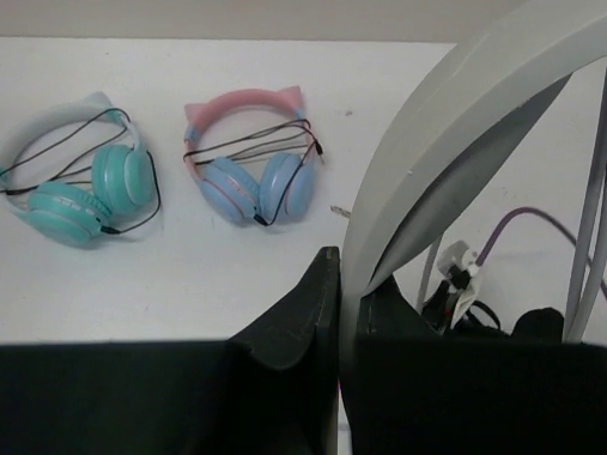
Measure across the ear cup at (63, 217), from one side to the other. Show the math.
Real size ≈ 7.0 cm
Edges: (53, 239), (79, 188)
Apparent size = √((79 - 53)² + (239 - 188)²) = 57 px
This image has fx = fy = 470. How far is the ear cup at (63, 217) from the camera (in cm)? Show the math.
Distance = focal length × real size / apparent size = 470 × 7.0 / 57 = 57.7 cm
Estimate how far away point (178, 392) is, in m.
0.033
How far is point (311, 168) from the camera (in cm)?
62.7
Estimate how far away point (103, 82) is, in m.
0.687
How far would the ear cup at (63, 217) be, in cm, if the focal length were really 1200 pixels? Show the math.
Distance = focal length × real size / apparent size = 1200 × 7.0 / 57 = 147.4 cm
